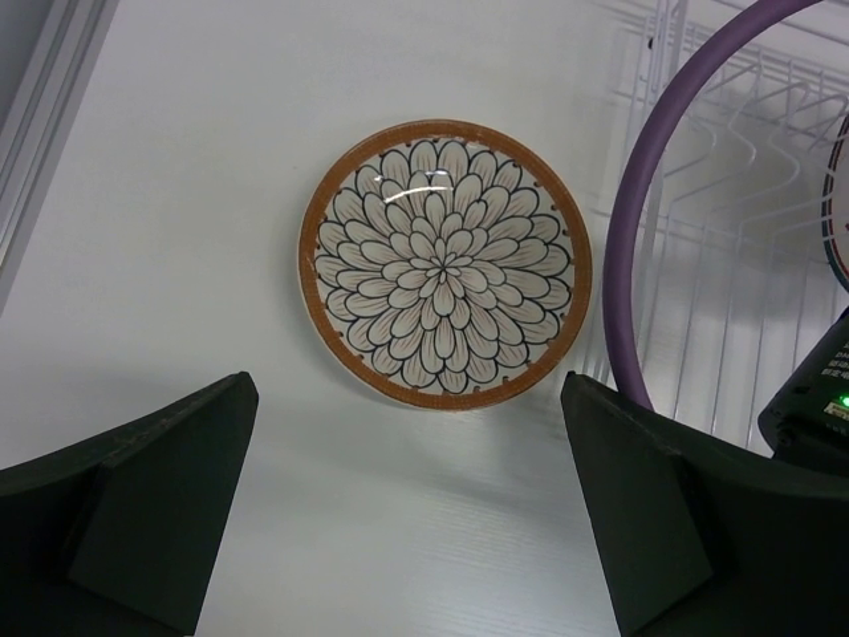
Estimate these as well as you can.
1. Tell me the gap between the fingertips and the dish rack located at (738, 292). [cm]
37.8 centimeters
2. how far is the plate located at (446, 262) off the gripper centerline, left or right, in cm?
right by 2.1 centimeters
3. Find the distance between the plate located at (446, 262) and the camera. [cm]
38.3 centimeters
